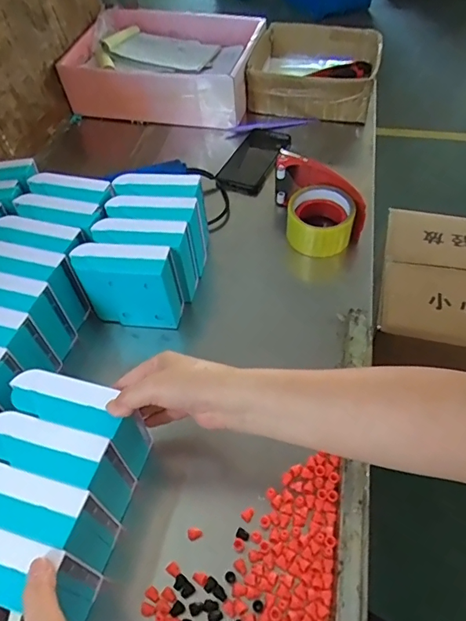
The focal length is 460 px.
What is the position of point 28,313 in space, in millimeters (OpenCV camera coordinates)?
(-216, 3, 489)

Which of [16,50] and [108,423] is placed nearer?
[108,423]

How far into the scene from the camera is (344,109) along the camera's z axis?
2.709 feet

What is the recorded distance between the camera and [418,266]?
1123 millimetres

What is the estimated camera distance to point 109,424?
400mm

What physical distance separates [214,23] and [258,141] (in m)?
0.26

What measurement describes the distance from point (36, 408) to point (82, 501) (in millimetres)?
101

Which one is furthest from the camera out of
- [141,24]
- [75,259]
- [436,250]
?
[436,250]

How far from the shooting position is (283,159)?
0.67m

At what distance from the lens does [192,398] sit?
0.38m

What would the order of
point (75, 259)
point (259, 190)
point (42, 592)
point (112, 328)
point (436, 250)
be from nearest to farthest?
point (42, 592), point (75, 259), point (112, 328), point (259, 190), point (436, 250)

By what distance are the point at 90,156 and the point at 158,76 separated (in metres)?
0.21

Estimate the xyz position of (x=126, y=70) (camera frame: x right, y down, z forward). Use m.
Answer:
(-0.193, -0.432, 0.833)

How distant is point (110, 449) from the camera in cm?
39.9

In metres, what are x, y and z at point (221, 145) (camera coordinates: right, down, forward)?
(-0.021, -0.303, 0.845)

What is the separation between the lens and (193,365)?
388mm

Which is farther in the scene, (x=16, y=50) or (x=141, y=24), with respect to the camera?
(x=141, y=24)

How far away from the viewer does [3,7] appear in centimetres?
71.2

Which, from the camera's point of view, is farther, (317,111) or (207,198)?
(317,111)

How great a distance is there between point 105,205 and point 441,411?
1.482ft

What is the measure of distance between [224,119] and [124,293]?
18.18 inches

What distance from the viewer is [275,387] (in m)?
0.38

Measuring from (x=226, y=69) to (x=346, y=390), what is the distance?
74.3cm
